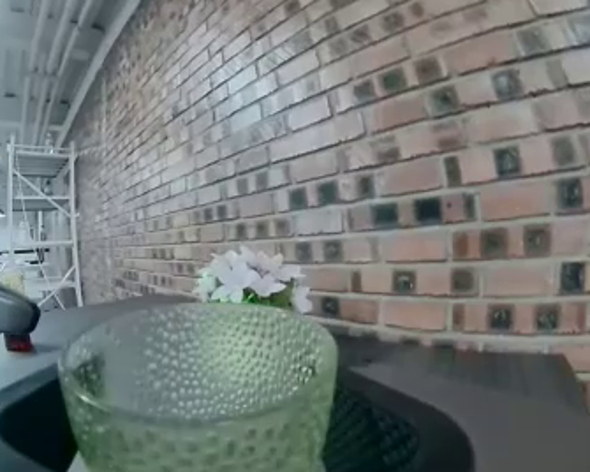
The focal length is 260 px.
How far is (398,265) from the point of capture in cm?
51.4

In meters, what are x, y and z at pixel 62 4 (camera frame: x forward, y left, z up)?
(1.086, 1.611, 1.861)

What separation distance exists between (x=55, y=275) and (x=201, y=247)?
3.05 meters

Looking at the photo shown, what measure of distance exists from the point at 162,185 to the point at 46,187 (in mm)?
2878

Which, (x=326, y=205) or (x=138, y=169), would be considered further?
(x=138, y=169)

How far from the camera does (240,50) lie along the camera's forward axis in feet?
2.21

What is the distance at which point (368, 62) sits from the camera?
50.0 centimetres

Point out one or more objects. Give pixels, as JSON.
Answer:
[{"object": "dimpled green glass cup", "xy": [196, 435]}]

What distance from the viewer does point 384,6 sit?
1.505ft

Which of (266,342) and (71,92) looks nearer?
(266,342)

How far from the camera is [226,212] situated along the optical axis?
2.479 ft

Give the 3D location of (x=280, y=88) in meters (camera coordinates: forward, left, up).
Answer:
(0.619, 0.018, 0.363)

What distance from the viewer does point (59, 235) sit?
2299mm

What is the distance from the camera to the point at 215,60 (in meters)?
0.73

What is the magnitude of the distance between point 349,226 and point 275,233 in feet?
0.62

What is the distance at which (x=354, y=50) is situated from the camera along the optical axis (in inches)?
20.09

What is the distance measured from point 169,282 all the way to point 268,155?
2.123 ft

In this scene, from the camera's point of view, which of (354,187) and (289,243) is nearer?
(354,187)
